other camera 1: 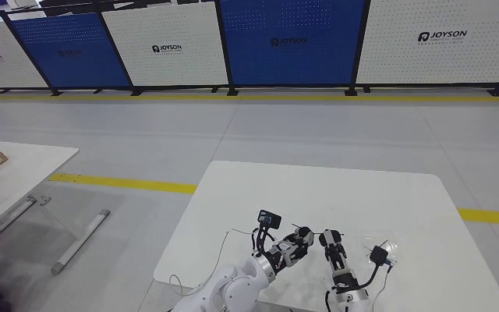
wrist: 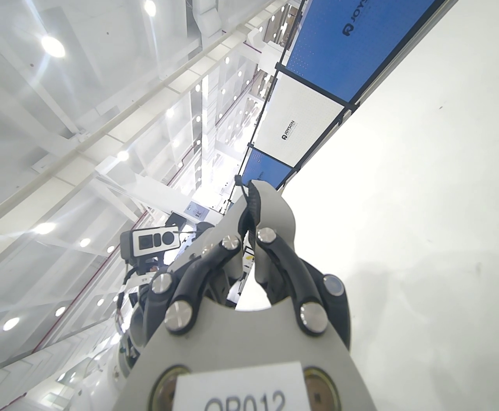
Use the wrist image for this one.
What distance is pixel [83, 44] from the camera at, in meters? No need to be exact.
Around 4.0 meters.
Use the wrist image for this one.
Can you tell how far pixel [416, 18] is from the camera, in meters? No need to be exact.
Around 1.4 meters.
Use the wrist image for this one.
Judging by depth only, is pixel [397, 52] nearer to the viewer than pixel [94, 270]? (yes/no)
Yes.
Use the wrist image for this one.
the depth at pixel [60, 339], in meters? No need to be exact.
Around 5.5 meters.
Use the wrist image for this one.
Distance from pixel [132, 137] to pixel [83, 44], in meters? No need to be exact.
Around 2.2 meters.
